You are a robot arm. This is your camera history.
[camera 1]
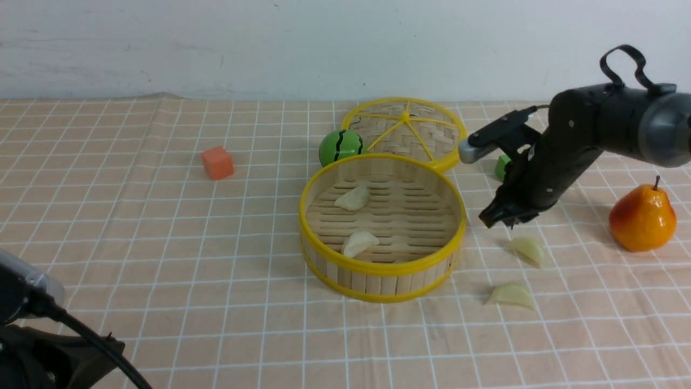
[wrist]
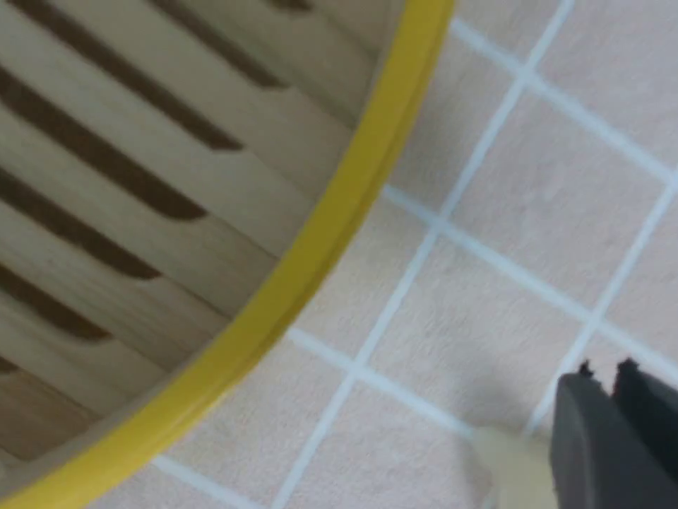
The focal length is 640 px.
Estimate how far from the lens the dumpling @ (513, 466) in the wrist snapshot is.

16.8 centimetres

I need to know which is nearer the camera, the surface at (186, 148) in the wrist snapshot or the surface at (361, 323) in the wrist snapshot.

The surface at (186, 148) in the wrist snapshot

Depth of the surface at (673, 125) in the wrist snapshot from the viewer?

16.9 centimetres

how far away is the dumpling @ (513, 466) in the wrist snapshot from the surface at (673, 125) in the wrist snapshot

9.9 centimetres

